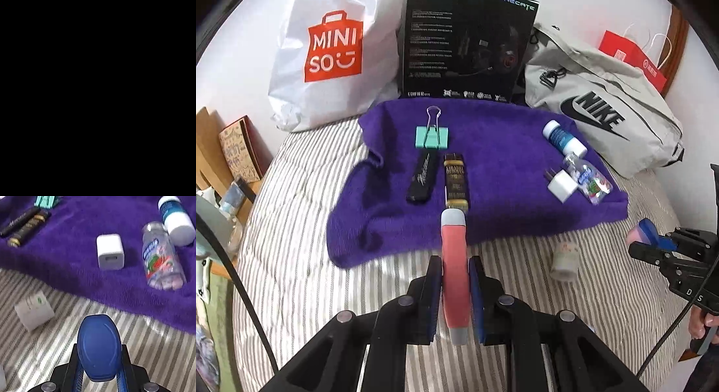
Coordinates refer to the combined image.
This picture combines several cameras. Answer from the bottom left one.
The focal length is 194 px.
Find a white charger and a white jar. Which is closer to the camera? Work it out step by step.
White charger: pixel (110, 252), depth ≈ 19.2 cm
White jar: pixel (34, 310), depth ≈ 16.9 cm
Depths: 16.9 < 19.2
Answer: white jar
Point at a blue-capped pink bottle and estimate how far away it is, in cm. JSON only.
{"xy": [99, 348], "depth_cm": 10.0}
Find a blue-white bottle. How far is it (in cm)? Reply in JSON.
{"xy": [175, 218], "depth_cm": 20.6}
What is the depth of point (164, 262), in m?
0.169
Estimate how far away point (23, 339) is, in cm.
18.1
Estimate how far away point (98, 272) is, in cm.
17.0
